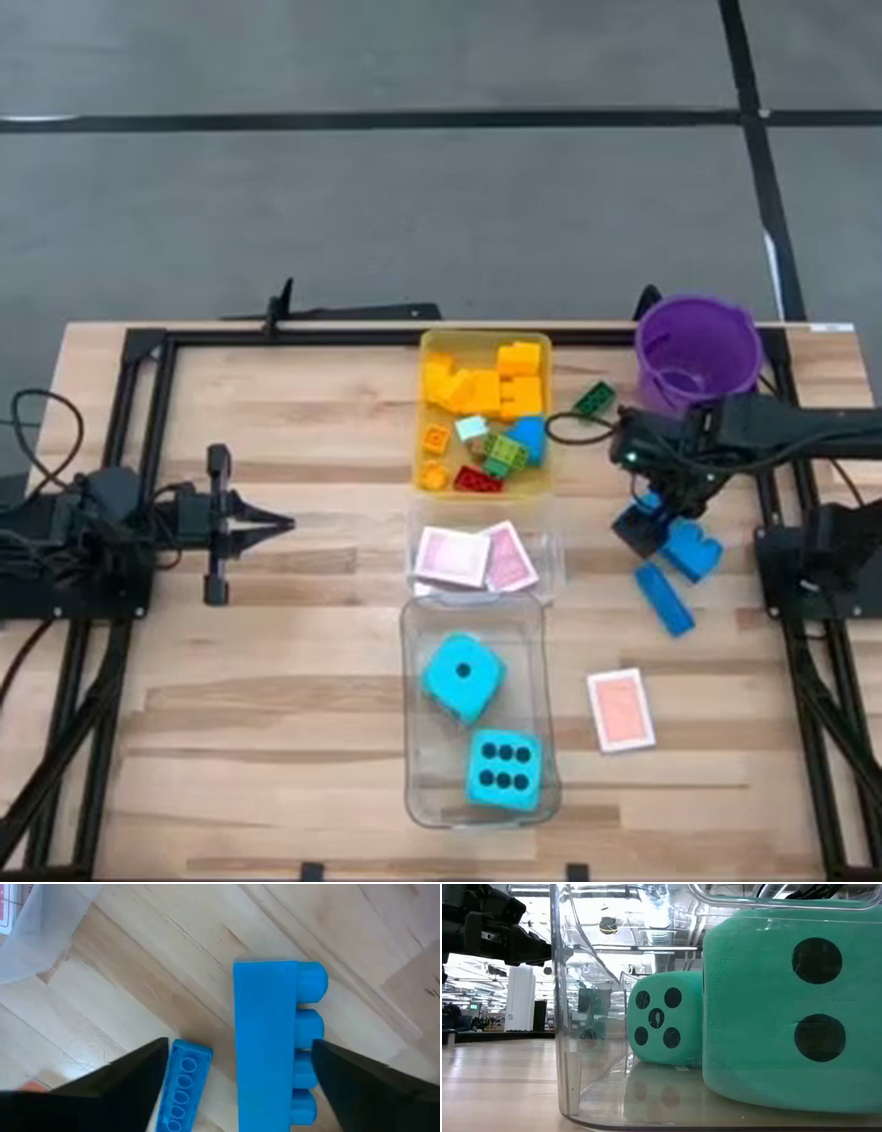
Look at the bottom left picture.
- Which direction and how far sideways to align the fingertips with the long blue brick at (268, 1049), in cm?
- Best guess: 2.0 centimetres right.
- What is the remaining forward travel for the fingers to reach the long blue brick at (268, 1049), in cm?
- Something like 3.1 centimetres.
